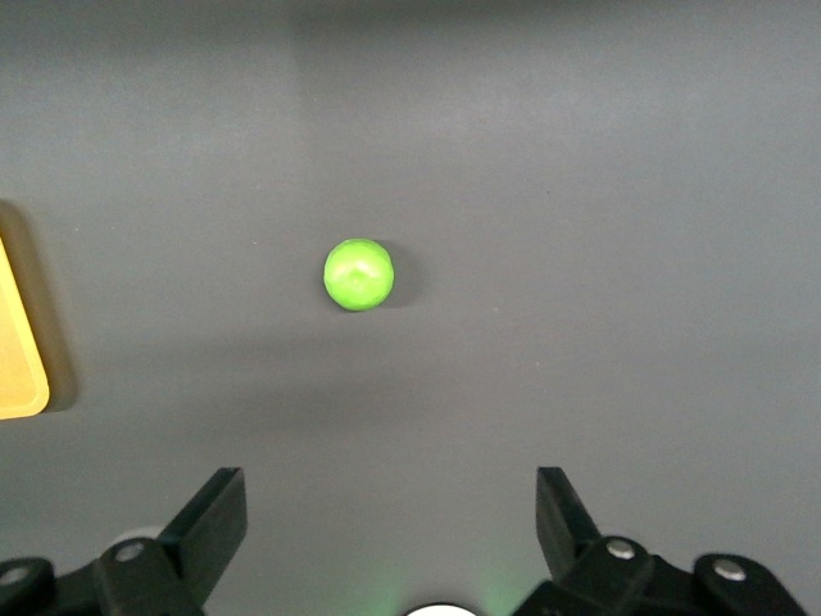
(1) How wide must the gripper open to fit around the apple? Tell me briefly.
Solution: Looks like 0.074 m.
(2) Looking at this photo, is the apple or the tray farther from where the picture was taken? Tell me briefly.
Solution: The tray.
